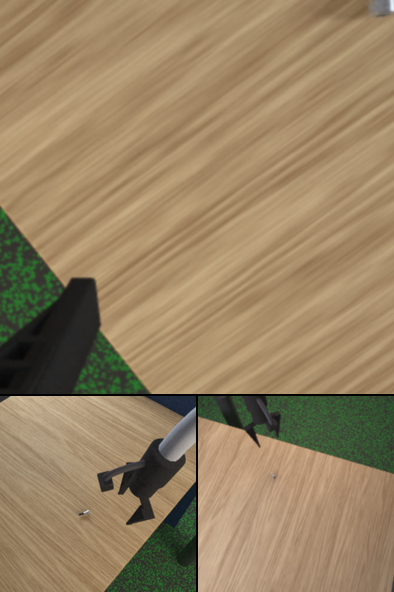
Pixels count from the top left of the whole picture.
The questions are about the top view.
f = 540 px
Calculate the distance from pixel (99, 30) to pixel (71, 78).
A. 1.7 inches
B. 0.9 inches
B
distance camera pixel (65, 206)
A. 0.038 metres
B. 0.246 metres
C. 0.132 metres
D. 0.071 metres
B
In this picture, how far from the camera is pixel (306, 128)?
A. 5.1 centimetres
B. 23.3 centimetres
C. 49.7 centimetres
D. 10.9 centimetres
B
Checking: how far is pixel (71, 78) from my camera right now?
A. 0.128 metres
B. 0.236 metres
B
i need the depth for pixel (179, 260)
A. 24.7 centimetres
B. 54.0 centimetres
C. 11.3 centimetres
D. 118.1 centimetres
A
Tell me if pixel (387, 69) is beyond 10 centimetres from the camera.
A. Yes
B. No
A
